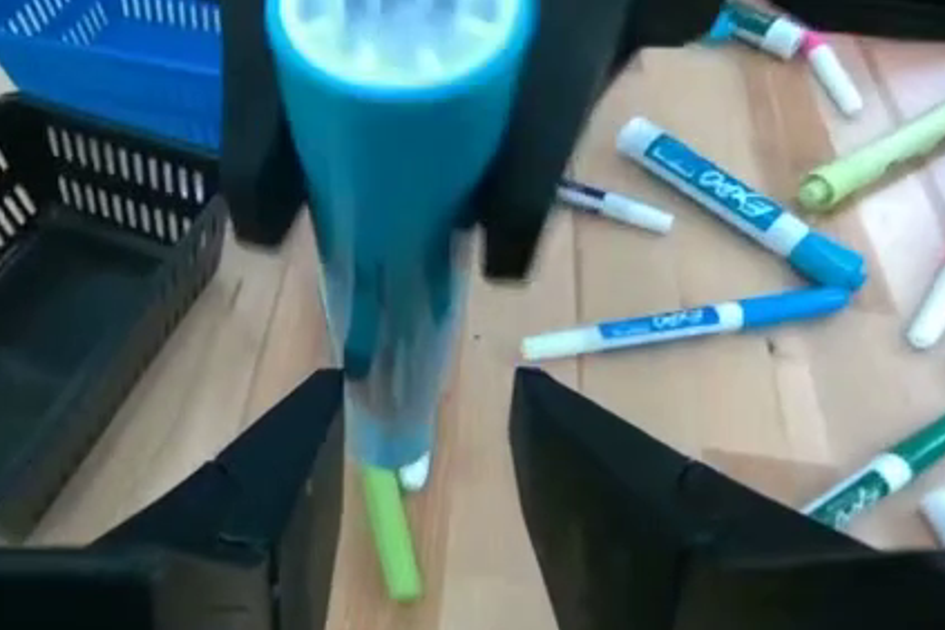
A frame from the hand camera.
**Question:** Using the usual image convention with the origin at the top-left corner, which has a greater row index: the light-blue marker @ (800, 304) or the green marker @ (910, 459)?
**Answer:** The green marker.

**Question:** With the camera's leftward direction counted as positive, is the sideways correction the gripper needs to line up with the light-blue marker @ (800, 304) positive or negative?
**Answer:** Negative.

